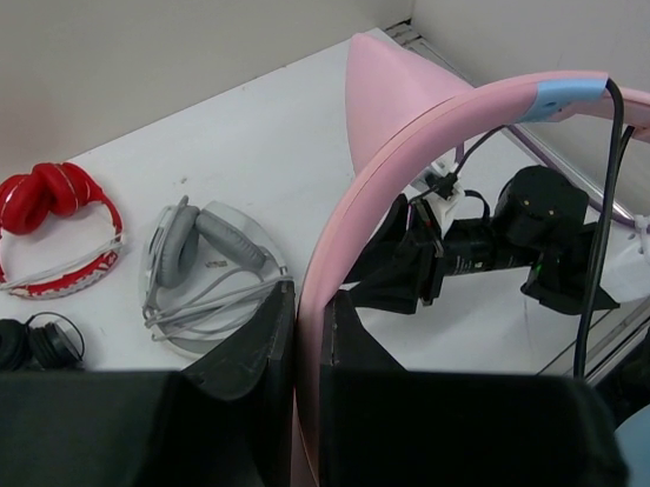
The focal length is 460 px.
- What's the distance to the surface at (x=236, y=5) from the camera position?
A) 73.0 centimetres
B) 43.1 centimetres
- A
- How far back from the lens is the surface at (x=443, y=174)?
A) 28.5 centimetres
B) 40.6 centimetres
- B
- Depth to the surface at (x=616, y=366), please.
A) 18.8 centimetres
B) 41.8 centimetres
C) 28.1 centimetres
D) 62.2 centimetres
- D
